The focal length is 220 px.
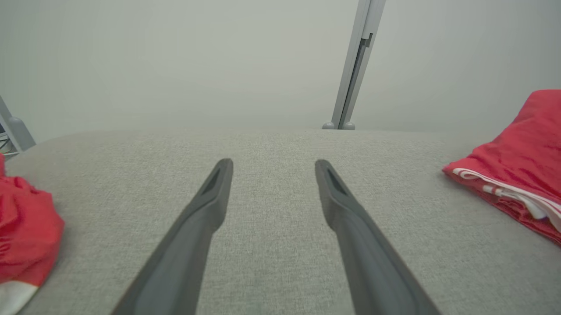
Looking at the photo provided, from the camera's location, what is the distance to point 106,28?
50.4 centimetres

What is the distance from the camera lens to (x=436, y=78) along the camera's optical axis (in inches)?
25.13

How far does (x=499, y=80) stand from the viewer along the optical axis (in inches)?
25.53

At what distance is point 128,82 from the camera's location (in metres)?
0.581

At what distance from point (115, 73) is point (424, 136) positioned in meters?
0.745

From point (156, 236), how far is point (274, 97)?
51.6cm

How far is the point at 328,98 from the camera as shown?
652 millimetres

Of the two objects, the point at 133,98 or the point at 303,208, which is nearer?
the point at 303,208

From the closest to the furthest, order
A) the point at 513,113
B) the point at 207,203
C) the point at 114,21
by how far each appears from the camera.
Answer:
1. the point at 207,203
2. the point at 114,21
3. the point at 513,113

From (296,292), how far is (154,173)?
0.205 m

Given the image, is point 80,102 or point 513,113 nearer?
point 80,102

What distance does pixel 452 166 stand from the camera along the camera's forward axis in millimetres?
253

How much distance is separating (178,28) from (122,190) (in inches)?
18.01

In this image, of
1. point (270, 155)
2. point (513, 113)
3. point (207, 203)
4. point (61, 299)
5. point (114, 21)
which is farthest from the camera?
point (513, 113)

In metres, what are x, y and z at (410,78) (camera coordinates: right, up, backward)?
(0.390, 0.218, -0.633)

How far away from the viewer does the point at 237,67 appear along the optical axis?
0.580 m

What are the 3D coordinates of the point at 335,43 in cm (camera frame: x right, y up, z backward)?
(14.6, 28.5, -56.5)

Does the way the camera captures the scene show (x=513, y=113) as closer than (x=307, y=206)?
No

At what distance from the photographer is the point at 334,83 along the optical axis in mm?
626

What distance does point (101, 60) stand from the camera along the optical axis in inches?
21.35

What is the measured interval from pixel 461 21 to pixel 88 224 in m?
0.859

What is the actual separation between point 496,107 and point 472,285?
2.756ft

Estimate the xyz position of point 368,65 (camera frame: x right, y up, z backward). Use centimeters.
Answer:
(25.1, 24.4, -60.7)
